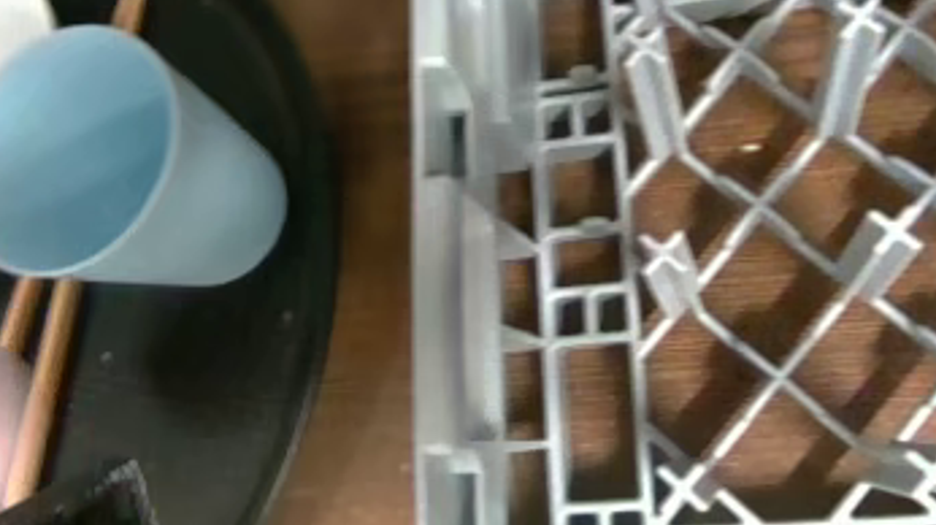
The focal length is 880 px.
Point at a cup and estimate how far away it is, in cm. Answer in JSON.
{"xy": [123, 190], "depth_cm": 31.1}
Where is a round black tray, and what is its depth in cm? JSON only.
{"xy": [196, 361], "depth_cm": 32.6}
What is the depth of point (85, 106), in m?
0.291
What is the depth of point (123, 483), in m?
0.090
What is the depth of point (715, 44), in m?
0.297
